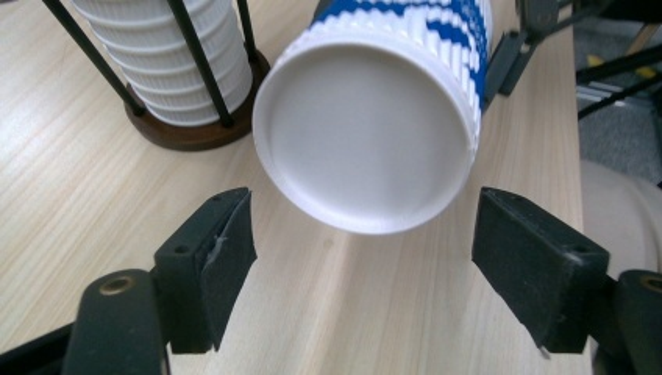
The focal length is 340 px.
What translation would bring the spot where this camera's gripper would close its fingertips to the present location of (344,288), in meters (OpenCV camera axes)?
(-0.002, 0.049, 0.077)

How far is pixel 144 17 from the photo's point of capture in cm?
16.0

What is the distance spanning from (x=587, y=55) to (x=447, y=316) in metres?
1.419

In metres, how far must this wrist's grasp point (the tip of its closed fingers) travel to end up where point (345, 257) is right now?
0.092

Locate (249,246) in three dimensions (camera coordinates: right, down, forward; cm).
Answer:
(-2.3, 1.6, 9.6)

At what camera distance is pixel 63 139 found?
235 mm

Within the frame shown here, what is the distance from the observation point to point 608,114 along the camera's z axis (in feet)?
3.556

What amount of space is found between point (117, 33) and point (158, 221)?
105 mm

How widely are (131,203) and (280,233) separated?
0.318 ft

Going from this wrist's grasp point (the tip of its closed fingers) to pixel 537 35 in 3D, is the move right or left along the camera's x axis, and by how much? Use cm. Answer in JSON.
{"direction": "right", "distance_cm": 7.4}

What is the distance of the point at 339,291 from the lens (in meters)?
0.190

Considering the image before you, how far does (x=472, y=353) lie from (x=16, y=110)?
1.129 feet

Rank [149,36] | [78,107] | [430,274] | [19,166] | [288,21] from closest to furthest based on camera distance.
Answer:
[149,36] < [430,274] < [19,166] < [78,107] < [288,21]

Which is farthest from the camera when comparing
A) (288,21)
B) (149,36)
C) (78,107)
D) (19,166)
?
(288,21)

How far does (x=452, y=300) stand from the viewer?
0.617ft

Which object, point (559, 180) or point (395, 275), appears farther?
point (559, 180)

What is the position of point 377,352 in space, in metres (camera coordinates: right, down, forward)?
(0.024, 0.085, 0.175)

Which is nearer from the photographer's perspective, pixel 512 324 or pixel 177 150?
pixel 512 324

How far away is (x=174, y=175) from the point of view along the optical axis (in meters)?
0.224

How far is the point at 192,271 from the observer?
67 millimetres

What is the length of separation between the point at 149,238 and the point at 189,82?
0.315ft

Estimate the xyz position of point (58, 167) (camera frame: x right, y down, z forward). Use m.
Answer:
(-0.182, -0.013, 0.224)

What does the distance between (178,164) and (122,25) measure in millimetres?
91

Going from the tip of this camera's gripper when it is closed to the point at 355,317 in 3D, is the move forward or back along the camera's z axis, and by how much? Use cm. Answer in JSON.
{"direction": "forward", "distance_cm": 7.0}

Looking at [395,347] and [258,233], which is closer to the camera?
[395,347]

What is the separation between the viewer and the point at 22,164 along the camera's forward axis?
0.737ft

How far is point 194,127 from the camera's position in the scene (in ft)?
0.748
